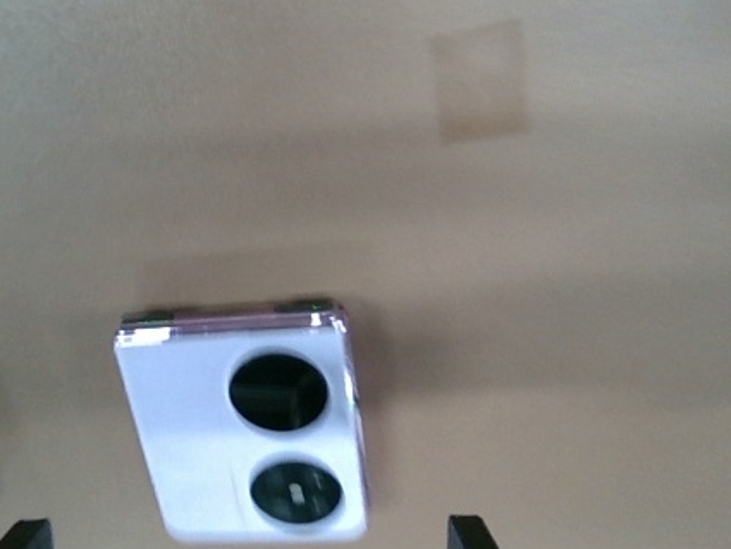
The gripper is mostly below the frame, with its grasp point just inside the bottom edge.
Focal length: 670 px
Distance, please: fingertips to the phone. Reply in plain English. 5.0 centimeters in a straight line.
